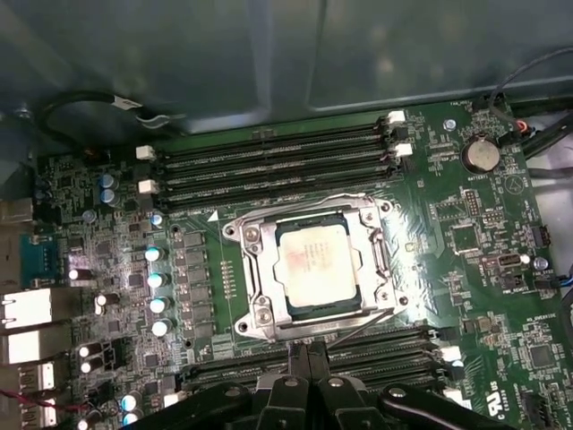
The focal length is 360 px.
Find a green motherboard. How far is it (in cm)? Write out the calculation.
Location: (476, 336)
Edges: (72, 320), (549, 259)
Apparent size = √((549 − 72)² + (320 − 259)²) = 481 px
True size ≈ 28.7 cm
Depth = focal length × true size ÷ apparent size = 360 × 28.7 ÷ 481 = 21.5 cm
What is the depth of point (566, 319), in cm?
19.8
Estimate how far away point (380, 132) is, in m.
0.219
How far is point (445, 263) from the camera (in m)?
0.213
